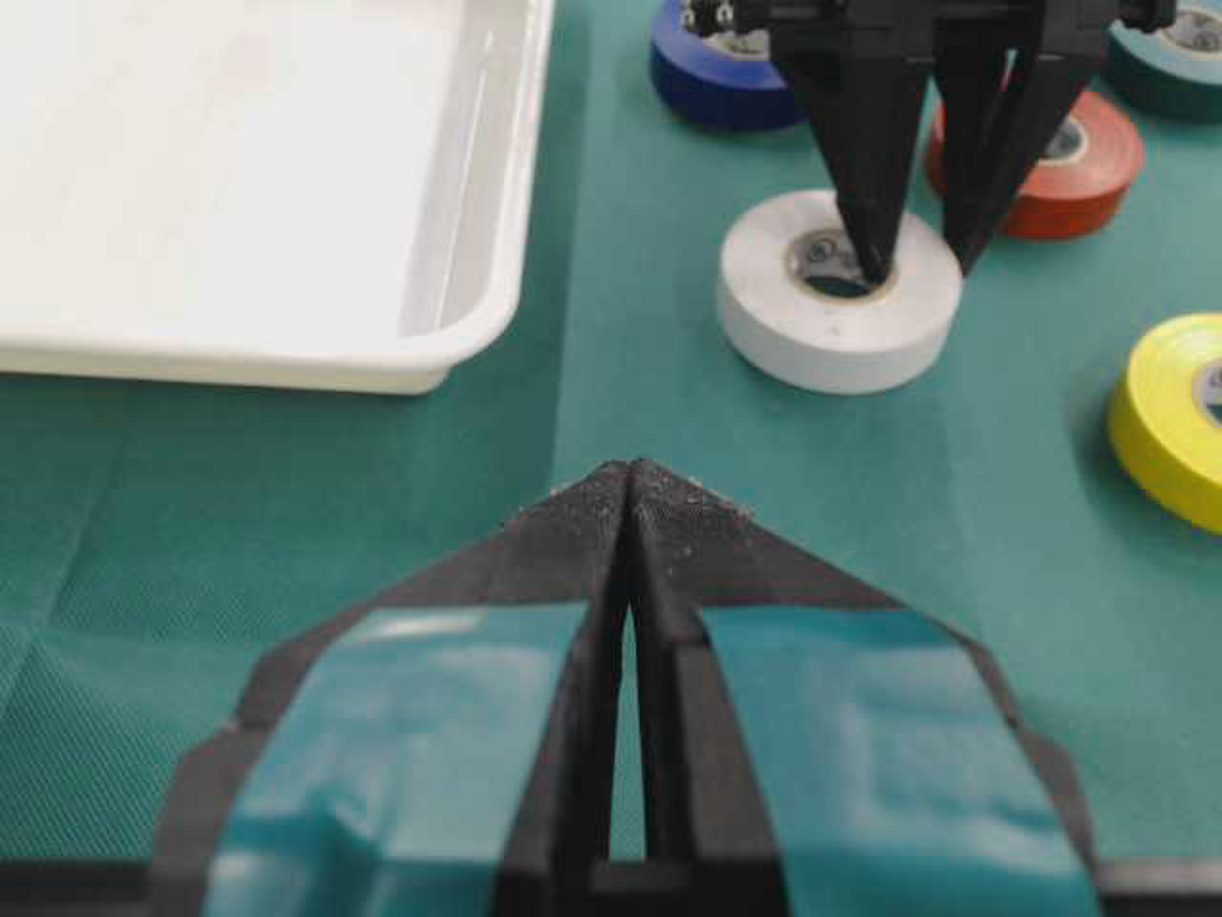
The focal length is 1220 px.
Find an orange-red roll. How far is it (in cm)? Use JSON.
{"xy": [1072, 195], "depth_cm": 38.5}
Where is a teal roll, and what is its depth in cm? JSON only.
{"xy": [1169, 71], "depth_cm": 43.7}
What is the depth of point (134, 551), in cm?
29.7
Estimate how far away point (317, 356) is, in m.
0.301
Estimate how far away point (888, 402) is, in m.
0.344
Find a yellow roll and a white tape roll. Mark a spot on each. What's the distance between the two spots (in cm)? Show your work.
Yellow roll: at (1165, 419), depth ~ 32.5 cm
White tape roll: at (837, 344), depth ~ 32.8 cm
Difference across the image ~ 9.0 cm
Depth difference = 32.8 - 32.5 = 0.3 cm
Distance = sqrt(difference across the image**2 + depth difference**2) = sqrt(9.0**2 + 0.3**2) = 9.0 cm
